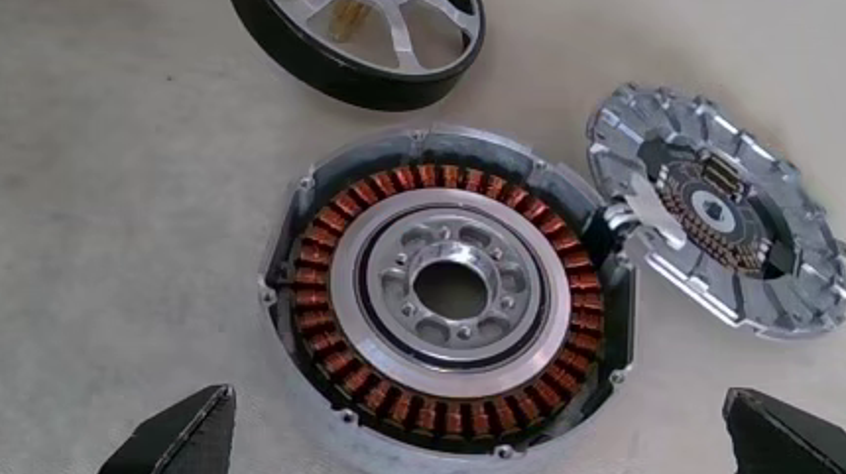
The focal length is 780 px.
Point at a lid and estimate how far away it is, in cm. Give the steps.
Position in the image: (719, 213)
Endpoints: (593, 116), (845, 314)
Span in pixels = sqrt((845 - 593)**2 + (314 - 116)**2) = 320 px
Physical span ~ 9.5 cm
Depth = focal length * physical span / span in pixels = 780 * 9.5 / 320 = 23.2 cm
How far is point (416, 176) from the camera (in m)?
0.211
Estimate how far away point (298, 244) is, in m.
0.194
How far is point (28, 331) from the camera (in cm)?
18.7
